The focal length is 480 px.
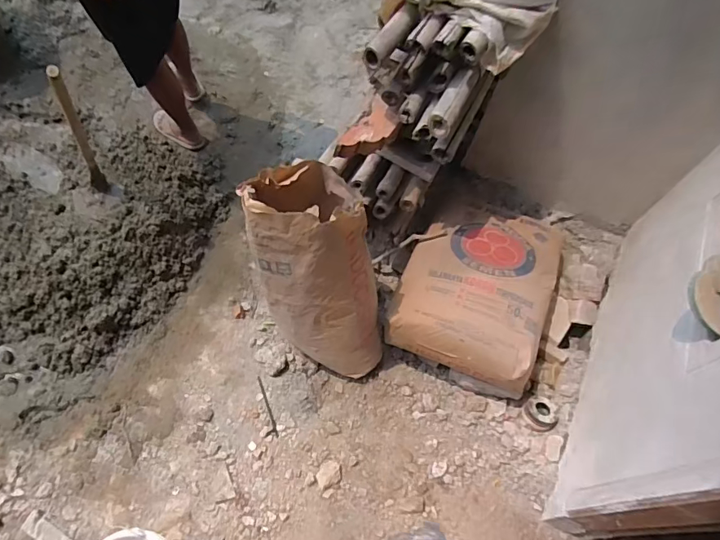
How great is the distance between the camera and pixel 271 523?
3.799 feet

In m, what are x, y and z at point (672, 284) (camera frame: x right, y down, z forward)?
(0.733, 0.034, 1.187)

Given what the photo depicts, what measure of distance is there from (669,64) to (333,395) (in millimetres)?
1220

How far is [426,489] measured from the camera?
122.6 cm

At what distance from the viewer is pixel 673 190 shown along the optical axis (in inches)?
54.01

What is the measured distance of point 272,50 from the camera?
2.223 m

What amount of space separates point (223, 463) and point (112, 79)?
1698 millimetres

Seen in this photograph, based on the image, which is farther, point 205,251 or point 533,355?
point 205,251

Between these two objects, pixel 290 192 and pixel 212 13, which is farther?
pixel 212 13

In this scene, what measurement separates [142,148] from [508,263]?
4.467 ft

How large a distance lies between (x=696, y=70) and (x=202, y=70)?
5.875ft

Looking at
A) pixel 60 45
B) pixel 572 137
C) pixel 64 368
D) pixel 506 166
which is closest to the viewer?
pixel 64 368

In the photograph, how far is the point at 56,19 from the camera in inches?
81.37

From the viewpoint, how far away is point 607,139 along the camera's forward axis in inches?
58.18

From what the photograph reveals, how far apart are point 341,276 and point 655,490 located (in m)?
0.707

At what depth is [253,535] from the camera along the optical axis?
1138 mm

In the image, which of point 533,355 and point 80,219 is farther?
point 80,219

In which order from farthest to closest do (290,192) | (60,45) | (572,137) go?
(60,45) > (572,137) > (290,192)

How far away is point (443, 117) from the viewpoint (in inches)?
44.27

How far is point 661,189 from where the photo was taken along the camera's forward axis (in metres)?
1.423

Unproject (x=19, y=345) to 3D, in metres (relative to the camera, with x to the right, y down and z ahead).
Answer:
(-1.083, 0.241, 1.451)

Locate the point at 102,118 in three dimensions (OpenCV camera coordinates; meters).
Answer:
(-1.047, -0.614, 1.874)

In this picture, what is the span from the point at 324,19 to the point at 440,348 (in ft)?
6.159
